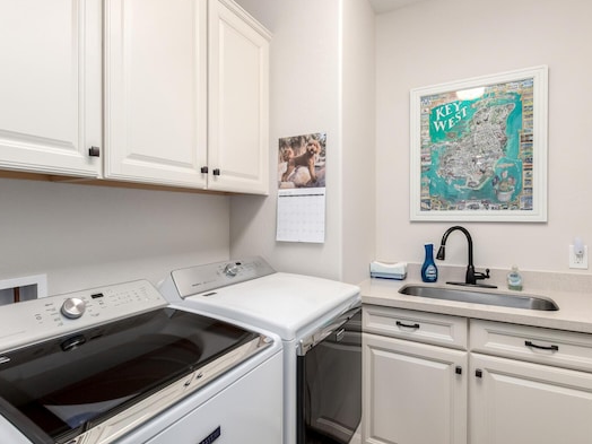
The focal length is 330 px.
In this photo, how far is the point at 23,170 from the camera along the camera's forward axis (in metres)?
0.82

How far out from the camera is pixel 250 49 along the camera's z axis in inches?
66.0

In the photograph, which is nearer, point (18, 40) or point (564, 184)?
point (18, 40)

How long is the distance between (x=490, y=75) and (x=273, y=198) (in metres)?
1.45

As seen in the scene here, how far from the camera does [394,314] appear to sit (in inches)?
65.3

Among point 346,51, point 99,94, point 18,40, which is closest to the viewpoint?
point 18,40

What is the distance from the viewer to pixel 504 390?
145 cm

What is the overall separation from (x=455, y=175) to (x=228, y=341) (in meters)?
1.72

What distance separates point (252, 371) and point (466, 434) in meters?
1.21

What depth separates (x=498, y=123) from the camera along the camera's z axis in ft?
6.38

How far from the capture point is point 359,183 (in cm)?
197

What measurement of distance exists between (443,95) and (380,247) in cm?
104

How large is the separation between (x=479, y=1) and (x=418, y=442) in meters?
2.45

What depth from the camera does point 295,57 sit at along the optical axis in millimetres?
1806

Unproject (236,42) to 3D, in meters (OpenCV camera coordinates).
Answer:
(-0.29, -0.87, 1.57)

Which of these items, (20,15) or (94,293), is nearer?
(20,15)

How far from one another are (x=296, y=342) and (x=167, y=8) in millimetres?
1291

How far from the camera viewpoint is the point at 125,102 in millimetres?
1057

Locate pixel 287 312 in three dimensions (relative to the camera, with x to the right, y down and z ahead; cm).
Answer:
(-3, 31, 115)

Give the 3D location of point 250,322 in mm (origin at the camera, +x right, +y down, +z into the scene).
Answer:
(-154, 333, 1099)

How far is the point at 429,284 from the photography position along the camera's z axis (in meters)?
2.00

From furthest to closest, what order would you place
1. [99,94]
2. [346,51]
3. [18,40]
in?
[346,51] → [99,94] → [18,40]

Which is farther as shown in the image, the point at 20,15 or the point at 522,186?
the point at 522,186
